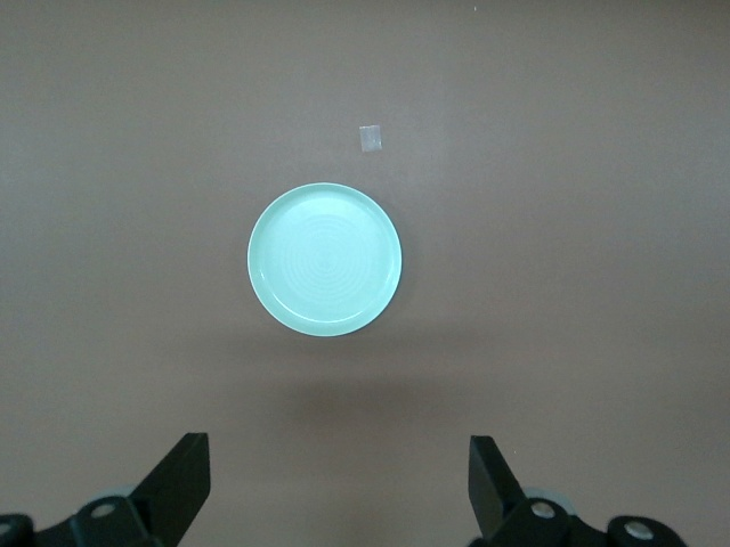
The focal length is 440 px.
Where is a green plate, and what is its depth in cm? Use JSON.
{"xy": [323, 245], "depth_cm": 53.9}
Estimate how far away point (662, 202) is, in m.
0.538
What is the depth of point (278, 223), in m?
0.536
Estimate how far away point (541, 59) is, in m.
0.520
